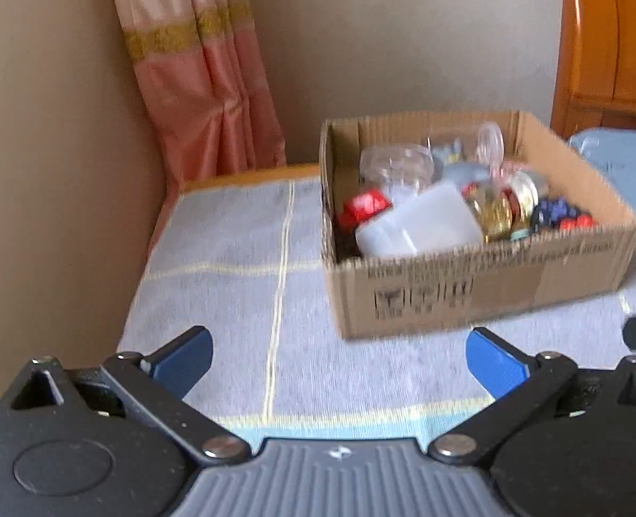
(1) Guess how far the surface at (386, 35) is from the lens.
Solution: approximately 82.7 centimetres
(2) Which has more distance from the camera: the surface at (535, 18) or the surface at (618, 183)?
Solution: the surface at (535, 18)
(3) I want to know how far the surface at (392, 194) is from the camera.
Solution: approximately 38.6 centimetres
